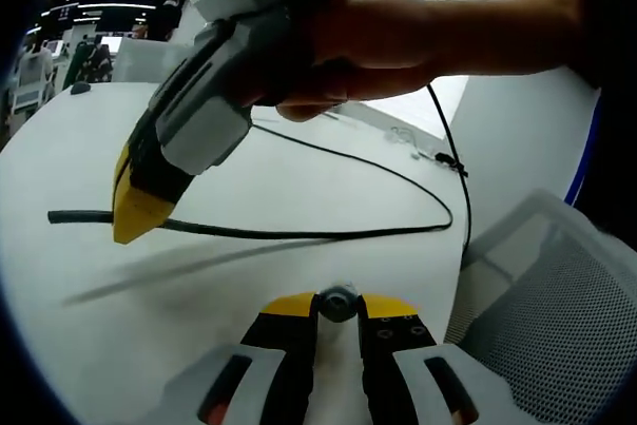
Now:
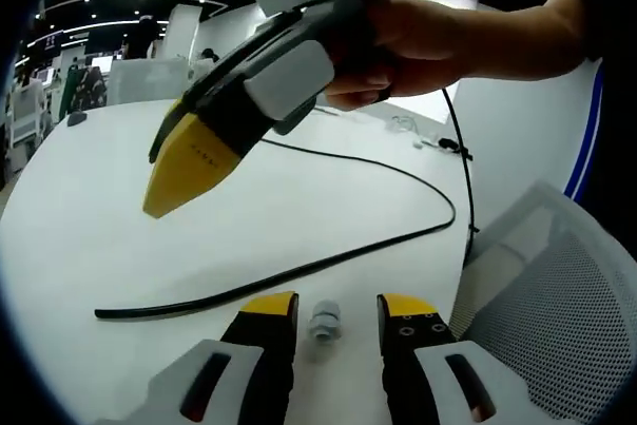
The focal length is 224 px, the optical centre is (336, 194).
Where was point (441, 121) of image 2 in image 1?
[439, 137]
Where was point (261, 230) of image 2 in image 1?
[252, 206]
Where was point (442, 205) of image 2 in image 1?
[439, 209]
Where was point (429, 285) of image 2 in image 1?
[428, 281]
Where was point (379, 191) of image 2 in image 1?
[376, 188]
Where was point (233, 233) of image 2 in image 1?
[222, 205]
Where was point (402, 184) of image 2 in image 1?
[399, 185]
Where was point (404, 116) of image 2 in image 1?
[403, 128]
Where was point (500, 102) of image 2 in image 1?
[499, 122]
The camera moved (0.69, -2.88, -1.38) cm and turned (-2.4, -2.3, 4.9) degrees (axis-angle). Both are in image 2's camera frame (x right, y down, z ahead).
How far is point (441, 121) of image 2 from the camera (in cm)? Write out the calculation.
Same point in image 1: (439, 137)
Lens distortion: too large to triangulate
Estimated depth ≈ 222.5 cm
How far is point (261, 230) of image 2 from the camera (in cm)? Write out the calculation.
Same point in image 1: (252, 206)
Lens distortion: small
Corrected for the turn = (252, 206) rotated by (2.4, 2.3, -4.9) degrees = (263, 203)
Shift in y = 203 - 230 = -27 px
Pixels from centre = 203 - 194 = 9 px
Depth = (focal length * move down - pixels from centre * move ahead) / shift = (224 * (-2.88) - 9 * (-1.38)) / (-27) = (-645.12 - (-12.42)) / (-27) = -632.7 / (-27) = 23.4 cm
